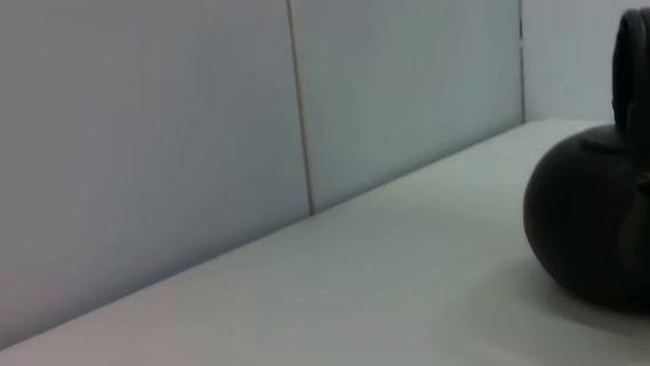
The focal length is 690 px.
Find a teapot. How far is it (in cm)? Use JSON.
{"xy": [634, 232], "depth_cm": 31.0}
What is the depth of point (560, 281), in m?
0.382
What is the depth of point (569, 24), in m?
0.824
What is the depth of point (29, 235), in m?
0.412
